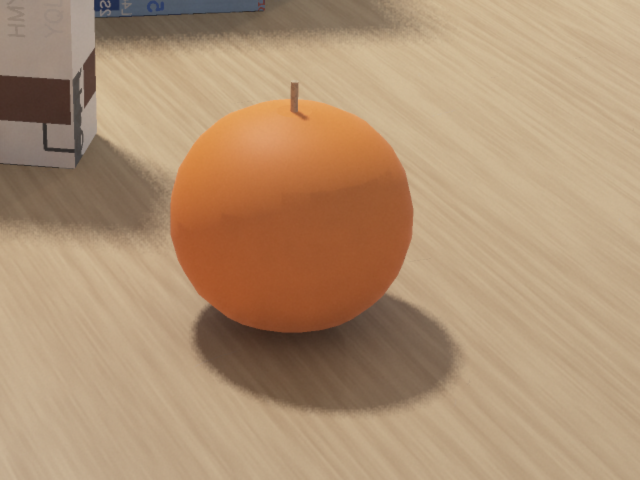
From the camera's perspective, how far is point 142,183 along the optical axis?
29.65 inches

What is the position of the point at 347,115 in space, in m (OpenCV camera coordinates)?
(0.009, -0.041, 0.629)

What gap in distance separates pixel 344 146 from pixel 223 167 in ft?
0.13

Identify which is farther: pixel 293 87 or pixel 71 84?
pixel 71 84

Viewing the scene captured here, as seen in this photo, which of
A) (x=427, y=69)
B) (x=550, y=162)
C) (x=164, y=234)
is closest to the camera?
(x=164, y=234)

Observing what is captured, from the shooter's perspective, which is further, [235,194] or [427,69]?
[427,69]

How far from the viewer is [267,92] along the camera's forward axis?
848mm

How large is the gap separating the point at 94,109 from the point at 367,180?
21.3 centimetres

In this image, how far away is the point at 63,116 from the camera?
2.474 ft

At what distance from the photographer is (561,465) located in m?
0.57

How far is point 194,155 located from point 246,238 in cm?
3.8

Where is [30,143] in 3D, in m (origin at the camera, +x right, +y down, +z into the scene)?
(-0.114, -0.038, 0.761)

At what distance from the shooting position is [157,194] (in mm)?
744

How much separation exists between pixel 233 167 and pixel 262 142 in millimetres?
12

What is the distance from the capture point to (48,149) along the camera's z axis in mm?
761

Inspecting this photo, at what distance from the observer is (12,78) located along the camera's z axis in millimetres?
750

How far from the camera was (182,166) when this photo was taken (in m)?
0.63

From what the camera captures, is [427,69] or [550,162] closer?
[550,162]

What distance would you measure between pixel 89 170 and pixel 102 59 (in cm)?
13.0

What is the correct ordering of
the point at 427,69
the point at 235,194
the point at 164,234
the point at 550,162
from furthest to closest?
the point at 427,69
the point at 550,162
the point at 164,234
the point at 235,194

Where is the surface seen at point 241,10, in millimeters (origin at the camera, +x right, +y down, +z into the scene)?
(-38, -113, 947)

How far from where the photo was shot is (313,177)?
0.60 metres

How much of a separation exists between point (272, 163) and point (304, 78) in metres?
0.27
